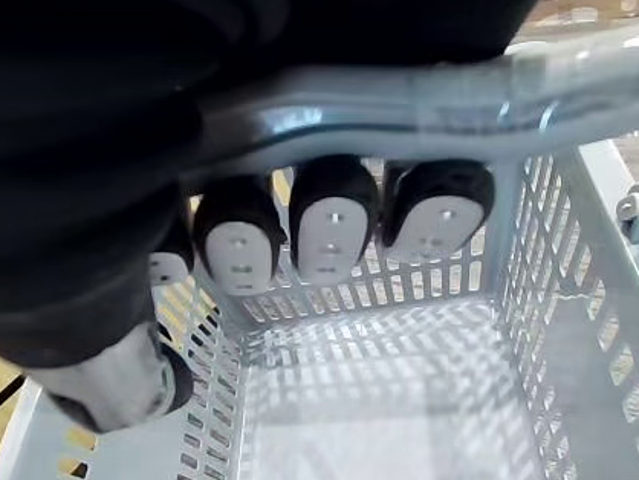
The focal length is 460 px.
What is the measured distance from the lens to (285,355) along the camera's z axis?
37.6 centimetres

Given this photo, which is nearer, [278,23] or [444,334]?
[278,23]

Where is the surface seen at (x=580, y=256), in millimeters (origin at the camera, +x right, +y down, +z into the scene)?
(97, 7, 194)

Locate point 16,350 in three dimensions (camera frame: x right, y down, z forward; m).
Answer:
(-0.045, 0.016, 0.061)

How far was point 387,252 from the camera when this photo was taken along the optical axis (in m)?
0.102

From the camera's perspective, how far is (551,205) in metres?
0.222

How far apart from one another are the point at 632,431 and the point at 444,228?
12.0 centimetres

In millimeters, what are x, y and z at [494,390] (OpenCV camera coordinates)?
(119, 105, 332)

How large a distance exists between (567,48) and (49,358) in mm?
89

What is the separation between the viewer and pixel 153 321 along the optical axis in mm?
77

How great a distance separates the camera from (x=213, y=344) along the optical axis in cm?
33.5

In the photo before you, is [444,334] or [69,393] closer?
[69,393]

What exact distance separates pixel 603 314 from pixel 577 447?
73 millimetres

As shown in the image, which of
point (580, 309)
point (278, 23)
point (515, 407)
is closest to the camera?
point (278, 23)

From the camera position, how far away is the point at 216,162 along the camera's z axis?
0.075 meters

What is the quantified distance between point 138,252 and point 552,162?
198 millimetres

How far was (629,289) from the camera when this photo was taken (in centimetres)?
16.2

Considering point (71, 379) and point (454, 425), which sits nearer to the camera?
point (71, 379)

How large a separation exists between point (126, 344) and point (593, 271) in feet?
0.564

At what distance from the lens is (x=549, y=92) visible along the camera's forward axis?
0.074m

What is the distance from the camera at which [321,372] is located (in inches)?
14.40

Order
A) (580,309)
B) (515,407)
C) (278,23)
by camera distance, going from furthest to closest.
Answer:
(515,407), (580,309), (278,23)
